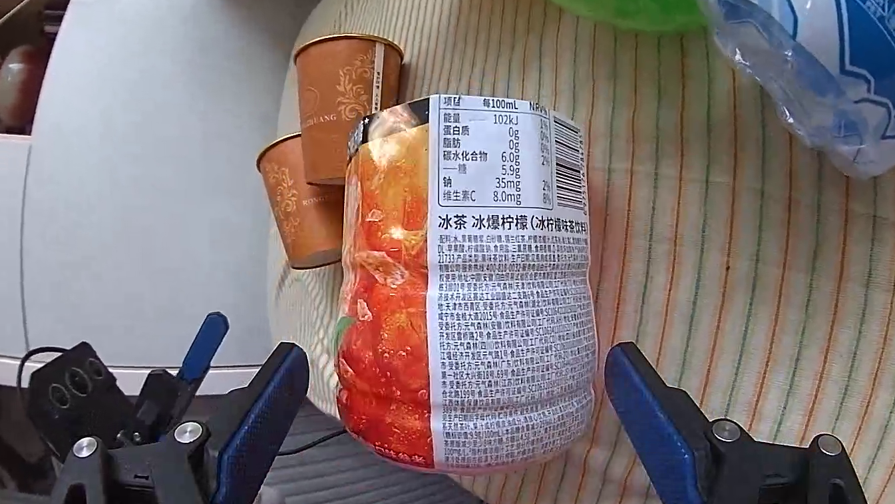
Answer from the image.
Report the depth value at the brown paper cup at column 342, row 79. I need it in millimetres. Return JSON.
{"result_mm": 218}

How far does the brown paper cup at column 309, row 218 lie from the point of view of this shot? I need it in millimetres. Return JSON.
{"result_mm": 260}

